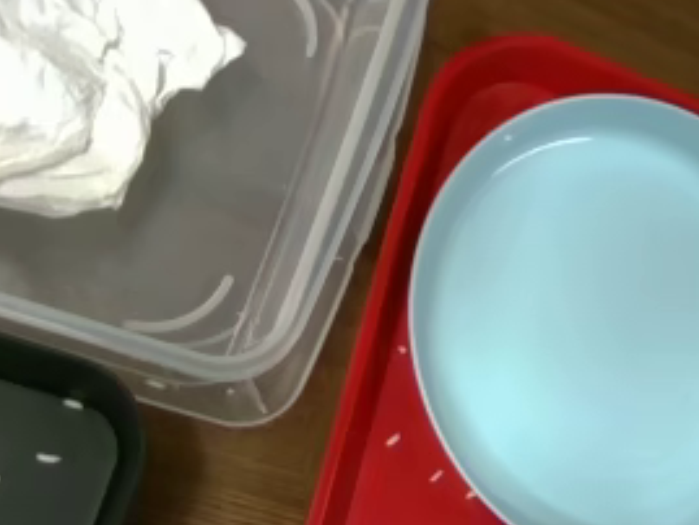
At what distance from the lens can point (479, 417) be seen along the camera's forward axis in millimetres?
304

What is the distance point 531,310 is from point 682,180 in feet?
0.297

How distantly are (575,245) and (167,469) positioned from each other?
17.3cm

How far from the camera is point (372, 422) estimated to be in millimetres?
300

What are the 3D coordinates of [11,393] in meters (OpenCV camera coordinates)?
(-0.106, 0.042, 0.282)

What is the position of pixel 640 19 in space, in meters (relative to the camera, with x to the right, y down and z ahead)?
(0.129, -0.107, 0.368)

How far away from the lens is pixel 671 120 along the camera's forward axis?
0.336 meters

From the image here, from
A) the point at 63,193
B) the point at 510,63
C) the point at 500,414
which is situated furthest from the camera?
the point at 510,63

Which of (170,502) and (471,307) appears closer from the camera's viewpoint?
(170,502)

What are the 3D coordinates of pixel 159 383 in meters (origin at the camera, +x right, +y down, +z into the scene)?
(-0.059, 0.039, 0.279)

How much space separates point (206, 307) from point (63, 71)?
86mm

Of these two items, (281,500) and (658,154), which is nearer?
(281,500)

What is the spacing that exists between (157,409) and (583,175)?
18.5cm

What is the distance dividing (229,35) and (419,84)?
0.242ft

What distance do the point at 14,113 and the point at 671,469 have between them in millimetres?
261

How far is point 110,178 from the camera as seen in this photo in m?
0.285

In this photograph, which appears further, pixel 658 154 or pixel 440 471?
pixel 658 154

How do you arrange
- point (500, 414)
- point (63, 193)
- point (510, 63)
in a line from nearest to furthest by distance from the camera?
point (63, 193), point (500, 414), point (510, 63)

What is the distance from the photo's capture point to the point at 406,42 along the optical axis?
0.226 meters

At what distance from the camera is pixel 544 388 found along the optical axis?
312 millimetres

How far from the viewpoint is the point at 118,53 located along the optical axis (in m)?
0.303

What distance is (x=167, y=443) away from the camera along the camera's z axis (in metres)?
0.289

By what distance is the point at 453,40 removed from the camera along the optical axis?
13.63 inches
